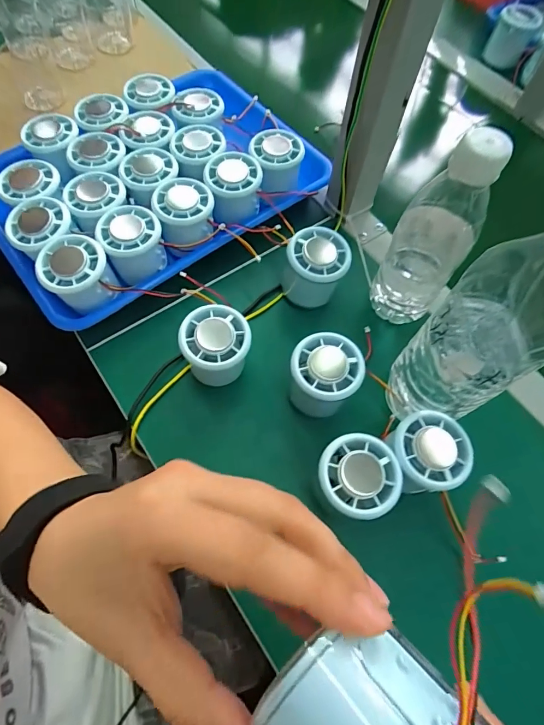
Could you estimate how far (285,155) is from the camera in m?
0.387

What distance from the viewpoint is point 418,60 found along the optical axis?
0.977ft

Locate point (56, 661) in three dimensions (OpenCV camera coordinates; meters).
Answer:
(-0.175, 0.243, 0.320)

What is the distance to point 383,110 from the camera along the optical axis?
1.076 feet

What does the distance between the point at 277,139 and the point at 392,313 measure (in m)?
0.210

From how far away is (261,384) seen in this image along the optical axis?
13.85 inches

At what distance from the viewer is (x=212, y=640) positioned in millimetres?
425

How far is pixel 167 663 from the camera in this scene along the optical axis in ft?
0.448

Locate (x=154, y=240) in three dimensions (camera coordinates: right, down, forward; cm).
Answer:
(-10.5, -10.9, 35.1)

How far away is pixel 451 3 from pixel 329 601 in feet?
2.953

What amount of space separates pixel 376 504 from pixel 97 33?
685mm

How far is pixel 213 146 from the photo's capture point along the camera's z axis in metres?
0.389

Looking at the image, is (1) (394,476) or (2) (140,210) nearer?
(1) (394,476)

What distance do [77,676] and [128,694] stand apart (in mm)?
70

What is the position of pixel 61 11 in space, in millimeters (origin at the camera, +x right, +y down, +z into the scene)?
(-300, -502, 562)

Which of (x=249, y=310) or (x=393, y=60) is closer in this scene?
(x=393, y=60)

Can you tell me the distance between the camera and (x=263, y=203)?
401 millimetres

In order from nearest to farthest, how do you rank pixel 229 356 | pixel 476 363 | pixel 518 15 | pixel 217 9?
pixel 476 363, pixel 229 356, pixel 518 15, pixel 217 9

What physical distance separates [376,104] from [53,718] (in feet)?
1.802

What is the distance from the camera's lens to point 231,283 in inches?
16.03

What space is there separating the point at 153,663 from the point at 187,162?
396 mm

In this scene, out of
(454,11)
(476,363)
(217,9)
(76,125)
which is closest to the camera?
(476,363)
